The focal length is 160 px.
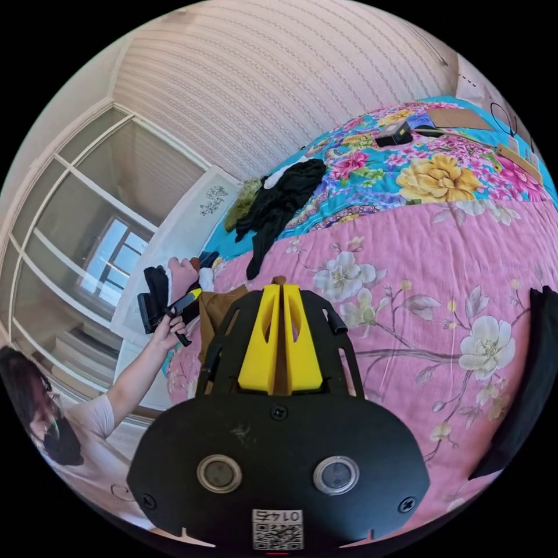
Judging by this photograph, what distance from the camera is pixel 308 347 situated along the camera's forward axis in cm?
7.2

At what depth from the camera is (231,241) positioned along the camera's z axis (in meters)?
0.867

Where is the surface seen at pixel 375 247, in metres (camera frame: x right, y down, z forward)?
(0.160, -0.064, 0.243)

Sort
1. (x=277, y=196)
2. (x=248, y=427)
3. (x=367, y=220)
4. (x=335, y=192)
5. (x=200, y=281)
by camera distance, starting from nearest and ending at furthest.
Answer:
(x=248, y=427)
(x=367, y=220)
(x=335, y=192)
(x=277, y=196)
(x=200, y=281)

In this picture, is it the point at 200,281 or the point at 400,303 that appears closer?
the point at 400,303

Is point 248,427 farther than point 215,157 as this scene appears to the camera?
No

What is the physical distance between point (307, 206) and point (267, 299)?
1.473ft

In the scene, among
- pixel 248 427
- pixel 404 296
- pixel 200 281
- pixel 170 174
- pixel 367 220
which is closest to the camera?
pixel 248 427

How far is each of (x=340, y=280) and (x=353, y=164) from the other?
0.423 meters

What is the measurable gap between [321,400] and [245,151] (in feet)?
5.262

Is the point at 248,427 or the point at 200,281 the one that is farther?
the point at 200,281

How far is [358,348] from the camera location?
0.640ft

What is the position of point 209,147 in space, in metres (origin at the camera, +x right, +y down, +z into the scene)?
(-0.652, -1.267, 1.091)

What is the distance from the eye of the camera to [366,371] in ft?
0.570

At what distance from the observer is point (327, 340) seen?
75 millimetres

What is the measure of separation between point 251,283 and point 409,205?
0.432 m

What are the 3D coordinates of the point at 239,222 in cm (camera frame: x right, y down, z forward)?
(-20.5, -31.0, 75.7)

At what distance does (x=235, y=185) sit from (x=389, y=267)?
1613mm

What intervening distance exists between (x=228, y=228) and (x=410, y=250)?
0.986m

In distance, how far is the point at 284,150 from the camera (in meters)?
1.014

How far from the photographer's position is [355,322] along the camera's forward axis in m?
0.215

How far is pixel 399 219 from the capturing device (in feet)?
0.758

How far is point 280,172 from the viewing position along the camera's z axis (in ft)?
2.571
